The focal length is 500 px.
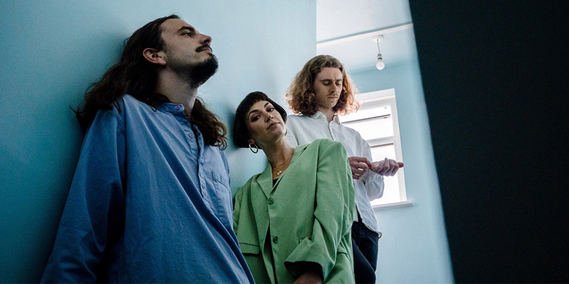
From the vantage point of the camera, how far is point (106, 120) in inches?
49.6

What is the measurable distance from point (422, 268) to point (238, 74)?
2.25 meters

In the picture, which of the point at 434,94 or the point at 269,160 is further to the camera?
the point at 269,160

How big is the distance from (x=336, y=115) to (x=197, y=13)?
0.93 metres

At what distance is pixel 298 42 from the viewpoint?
338cm

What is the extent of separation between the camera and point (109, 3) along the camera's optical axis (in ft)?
5.03

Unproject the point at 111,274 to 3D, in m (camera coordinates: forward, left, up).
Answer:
(1.11, 0.39, -0.30)

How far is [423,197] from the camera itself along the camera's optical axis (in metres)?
4.03

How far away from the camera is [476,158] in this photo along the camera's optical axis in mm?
311

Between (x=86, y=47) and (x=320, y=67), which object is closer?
(x=86, y=47)

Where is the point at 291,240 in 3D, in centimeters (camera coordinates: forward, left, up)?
(167, -2, -33)

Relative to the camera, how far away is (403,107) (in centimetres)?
447

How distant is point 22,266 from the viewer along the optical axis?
1020mm

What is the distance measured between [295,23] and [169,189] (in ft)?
7.70

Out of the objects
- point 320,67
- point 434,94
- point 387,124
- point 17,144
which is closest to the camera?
point 434,94

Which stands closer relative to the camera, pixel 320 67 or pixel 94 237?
pixel 94 237

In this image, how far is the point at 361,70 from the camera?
4820 millimetres

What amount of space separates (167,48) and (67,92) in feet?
1.32

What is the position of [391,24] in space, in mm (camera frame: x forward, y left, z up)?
(4297, -930, 1014)

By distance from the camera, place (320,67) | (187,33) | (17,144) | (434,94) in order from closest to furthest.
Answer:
(434,94), (17,144), (187,33), (320,67)

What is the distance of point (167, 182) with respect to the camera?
4.07 ft

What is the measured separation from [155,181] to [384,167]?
1.26 meters

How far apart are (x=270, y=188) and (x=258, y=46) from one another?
1.00 meters
